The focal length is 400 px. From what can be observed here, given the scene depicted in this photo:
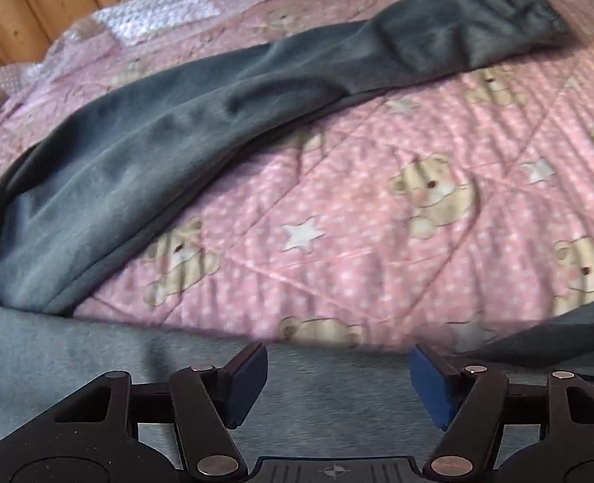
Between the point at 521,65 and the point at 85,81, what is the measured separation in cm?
48.4

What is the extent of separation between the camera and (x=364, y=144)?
28.3 centimetres

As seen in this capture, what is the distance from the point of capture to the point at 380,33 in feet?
1.033

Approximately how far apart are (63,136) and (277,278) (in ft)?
0.858

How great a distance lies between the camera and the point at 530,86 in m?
0.286

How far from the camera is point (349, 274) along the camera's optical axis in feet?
0.764

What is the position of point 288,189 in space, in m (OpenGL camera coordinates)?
(-0.006, 0.036, -0.274)

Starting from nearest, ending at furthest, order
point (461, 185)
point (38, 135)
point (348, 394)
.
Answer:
point (348, 394)
point (461, 185)
point (38, 135)

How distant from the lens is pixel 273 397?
197mm

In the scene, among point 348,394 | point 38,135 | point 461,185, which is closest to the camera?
point 348,394

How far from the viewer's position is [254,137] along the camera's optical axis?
297mm

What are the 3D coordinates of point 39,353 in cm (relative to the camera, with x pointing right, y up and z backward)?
(-19.2, -7.7, -23.9)

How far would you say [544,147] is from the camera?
25.2 cm

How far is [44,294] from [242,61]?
271mm

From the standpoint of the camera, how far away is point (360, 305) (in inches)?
8.74

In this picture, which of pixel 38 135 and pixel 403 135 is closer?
pixel 403 135

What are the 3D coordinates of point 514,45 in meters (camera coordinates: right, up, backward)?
(0.191, 0.184, -0.292)

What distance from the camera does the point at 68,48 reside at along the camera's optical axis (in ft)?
1.313

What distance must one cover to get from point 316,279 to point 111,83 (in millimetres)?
348

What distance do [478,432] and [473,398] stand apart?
0.044 ft

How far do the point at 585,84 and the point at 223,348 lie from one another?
0.378 meters

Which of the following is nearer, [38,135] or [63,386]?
[63,386]

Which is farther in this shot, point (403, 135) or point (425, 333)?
point (403, 135)
